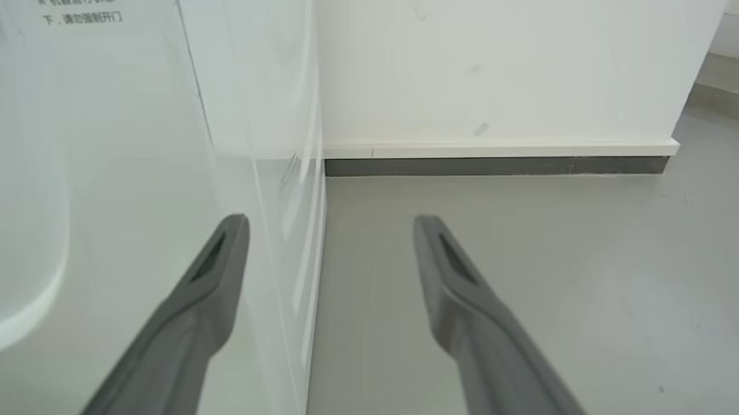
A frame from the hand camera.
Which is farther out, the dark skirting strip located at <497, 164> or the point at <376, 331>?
The dark skirting strip located at <497, 164>.
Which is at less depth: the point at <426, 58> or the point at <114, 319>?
The point at <114, 319>.
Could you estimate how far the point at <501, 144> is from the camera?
84 centimeters.
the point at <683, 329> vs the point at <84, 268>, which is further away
The point at <683, 329>.
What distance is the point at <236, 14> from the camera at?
20 centimeters.
